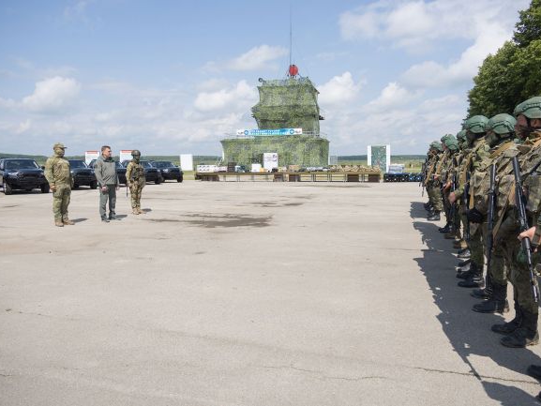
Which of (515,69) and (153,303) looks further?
(515,69)

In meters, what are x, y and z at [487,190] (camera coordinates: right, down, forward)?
(2.64, -0.15, 5.07)

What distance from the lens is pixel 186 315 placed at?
15.6 feet

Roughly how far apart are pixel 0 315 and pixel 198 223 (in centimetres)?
716

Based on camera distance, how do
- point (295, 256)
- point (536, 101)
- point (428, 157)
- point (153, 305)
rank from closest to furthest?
point (536, 101), point (153, 305), point (295, 256), point (428, 157)

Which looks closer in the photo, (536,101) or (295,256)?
(536,101)

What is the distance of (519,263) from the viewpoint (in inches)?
151

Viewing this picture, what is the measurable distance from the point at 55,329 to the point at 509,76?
2992 cm

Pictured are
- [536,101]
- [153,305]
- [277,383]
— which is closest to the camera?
[277,383]

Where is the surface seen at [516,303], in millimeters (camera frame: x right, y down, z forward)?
(2402, 981, 4063)

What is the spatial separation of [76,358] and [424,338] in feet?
10.6

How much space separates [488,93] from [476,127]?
2966 cm

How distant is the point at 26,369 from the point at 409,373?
3142mm

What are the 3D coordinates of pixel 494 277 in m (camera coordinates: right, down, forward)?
(2.55, 0.84, 4.74)

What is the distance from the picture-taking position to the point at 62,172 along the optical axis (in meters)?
11.2

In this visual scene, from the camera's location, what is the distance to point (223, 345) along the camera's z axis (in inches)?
156

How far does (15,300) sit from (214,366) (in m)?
3.23

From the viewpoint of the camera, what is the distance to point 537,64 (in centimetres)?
2416

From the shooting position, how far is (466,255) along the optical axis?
762 cm

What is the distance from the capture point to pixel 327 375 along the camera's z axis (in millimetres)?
3382

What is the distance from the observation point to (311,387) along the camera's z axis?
3.20m

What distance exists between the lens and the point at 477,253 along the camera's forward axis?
225 inches
